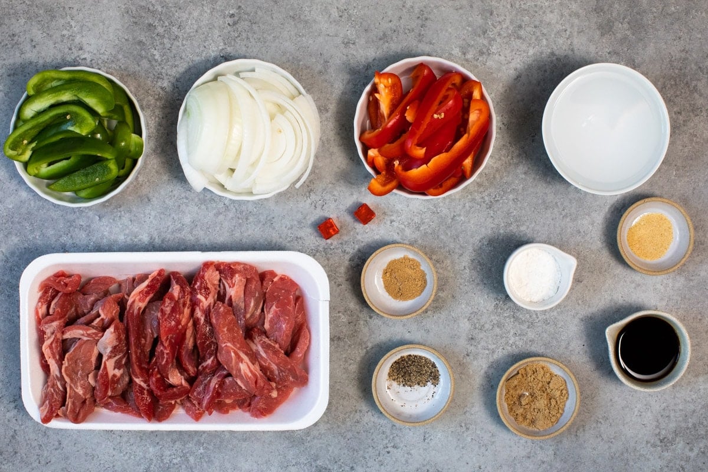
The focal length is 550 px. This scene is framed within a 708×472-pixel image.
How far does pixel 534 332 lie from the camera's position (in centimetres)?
257

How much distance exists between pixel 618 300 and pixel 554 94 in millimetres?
989

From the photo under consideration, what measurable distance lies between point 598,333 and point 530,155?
0.88m

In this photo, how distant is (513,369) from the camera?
248 cm

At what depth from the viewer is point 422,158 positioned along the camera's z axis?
2.22 metres

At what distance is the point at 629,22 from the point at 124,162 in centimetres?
233

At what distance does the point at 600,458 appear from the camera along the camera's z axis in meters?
2.58

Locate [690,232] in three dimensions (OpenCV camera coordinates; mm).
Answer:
(1472, -14, 2430)

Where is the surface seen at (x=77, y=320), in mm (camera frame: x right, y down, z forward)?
(-1215, 372, 2438)

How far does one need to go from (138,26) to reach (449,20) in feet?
4.68

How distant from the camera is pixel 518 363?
248 cm

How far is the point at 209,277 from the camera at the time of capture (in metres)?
2.38

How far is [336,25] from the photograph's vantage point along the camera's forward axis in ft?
8.30

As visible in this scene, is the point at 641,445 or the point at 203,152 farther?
the point at 641,445

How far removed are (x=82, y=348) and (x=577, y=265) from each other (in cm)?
223

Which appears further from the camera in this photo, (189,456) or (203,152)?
(189,456)

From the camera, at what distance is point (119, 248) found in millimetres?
2586

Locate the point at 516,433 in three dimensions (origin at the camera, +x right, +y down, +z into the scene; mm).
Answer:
(737, 898, 2516)

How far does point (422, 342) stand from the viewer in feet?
8.45

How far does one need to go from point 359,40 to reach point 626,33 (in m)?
1.22
